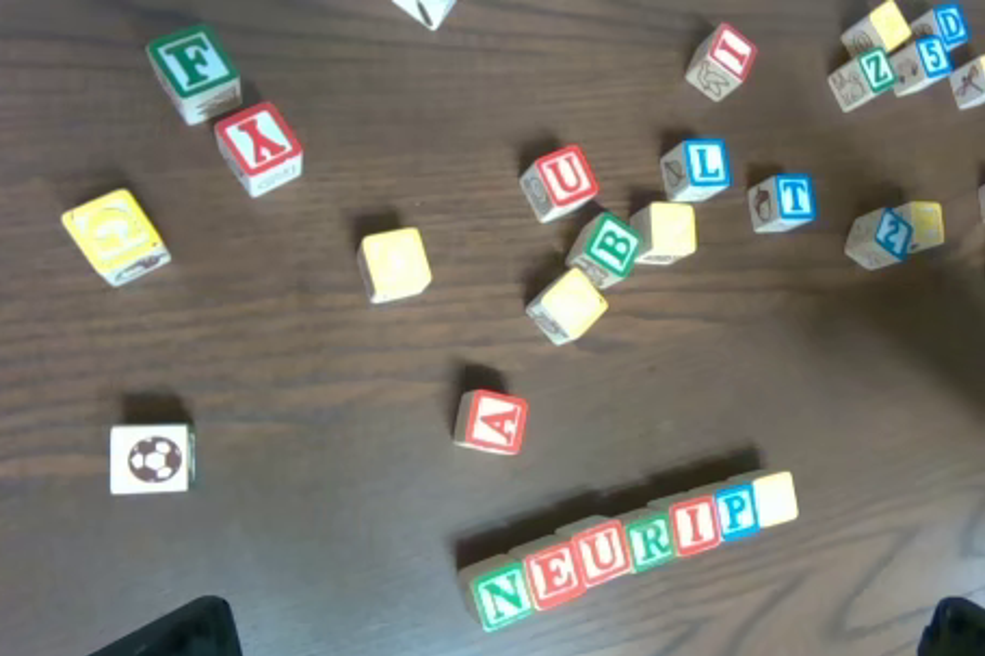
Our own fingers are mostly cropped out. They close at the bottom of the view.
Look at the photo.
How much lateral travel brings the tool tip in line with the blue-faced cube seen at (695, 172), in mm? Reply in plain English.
The off-center distance of the blue-faced cube seen at (695, 172) from the gripper centerline is 75 millimeters right.
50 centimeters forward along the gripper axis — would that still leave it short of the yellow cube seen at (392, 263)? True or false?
false
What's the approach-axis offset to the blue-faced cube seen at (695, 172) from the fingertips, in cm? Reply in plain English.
The blue-faced cube seen at (695, 172) lies ahead of the gripper tips, along the gripper axis, by 38.1 centimeters.
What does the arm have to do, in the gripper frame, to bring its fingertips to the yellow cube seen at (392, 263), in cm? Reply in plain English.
The TCP reaches the yellow cube seen at (392, 263) after a tool-frame translation of 9.4 centimeters left, 2.8 centimeters down and 28.3 centimeters forward.
